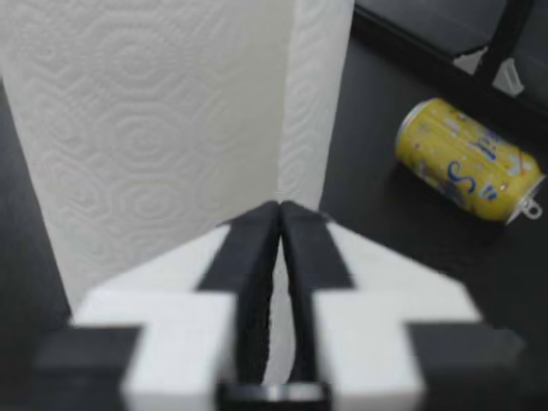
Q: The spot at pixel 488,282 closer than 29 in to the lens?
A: Yes
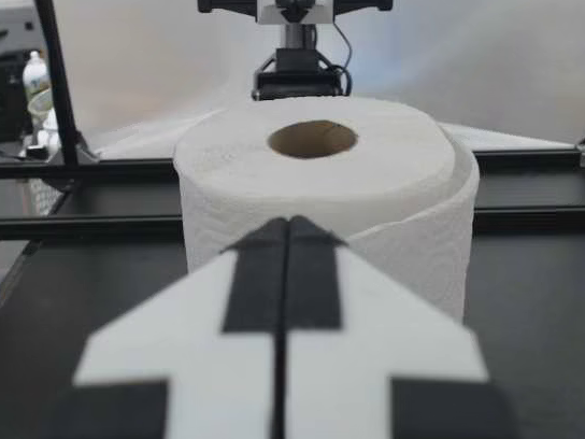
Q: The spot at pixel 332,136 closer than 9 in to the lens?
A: No
